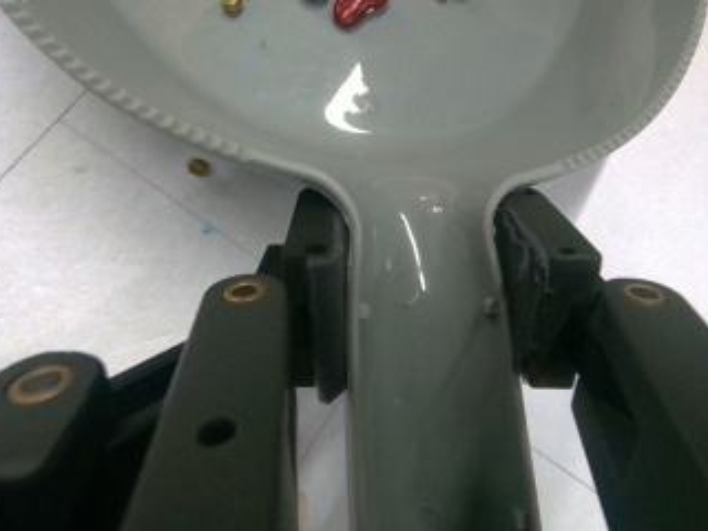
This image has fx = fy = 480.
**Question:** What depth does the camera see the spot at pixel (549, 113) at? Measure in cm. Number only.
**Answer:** 11.6

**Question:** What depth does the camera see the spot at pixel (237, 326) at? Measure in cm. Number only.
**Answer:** 7.0

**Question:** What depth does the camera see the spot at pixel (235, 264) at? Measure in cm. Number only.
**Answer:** 11.9

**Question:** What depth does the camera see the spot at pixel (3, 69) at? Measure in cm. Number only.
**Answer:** 11.7

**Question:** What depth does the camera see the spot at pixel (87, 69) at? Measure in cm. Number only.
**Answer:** 8.1

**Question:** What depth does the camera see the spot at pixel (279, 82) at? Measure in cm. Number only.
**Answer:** 11.5

